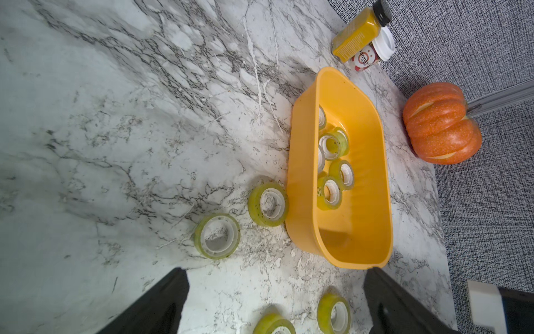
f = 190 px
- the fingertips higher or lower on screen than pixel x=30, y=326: Higher
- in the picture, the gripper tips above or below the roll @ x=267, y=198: Below
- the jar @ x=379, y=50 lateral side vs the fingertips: Right
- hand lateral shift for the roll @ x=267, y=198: 5 mm left
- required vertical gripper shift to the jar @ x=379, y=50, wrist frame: 119 mm up
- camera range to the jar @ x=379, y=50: 373 mm
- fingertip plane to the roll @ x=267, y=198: 119 mm
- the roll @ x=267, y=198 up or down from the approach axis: Down
